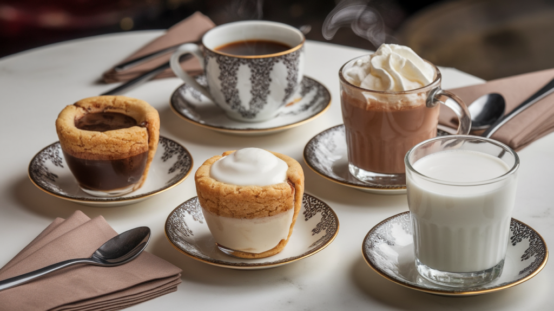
* **3D distance between the hot chocolate @ 389,111 and the white espresso cup @ 247,71:** 166 mm
* **the glass of milk @ 461,207 camera distance:** 548 mm
* **less depth (the hot chocolate @ 389,111 vs the dessert plate @ 405,273):** the dessert plate
* **nearer the camera, the white espresso cup @ 247,71 or the baked cookie crust @ 252,198:** the baked cookie crust
* **more distant of the surface at 29,193 / the surface at 37,74:** the surface at 37,74
* **the surface at 462,197 camera range:** 544 mm
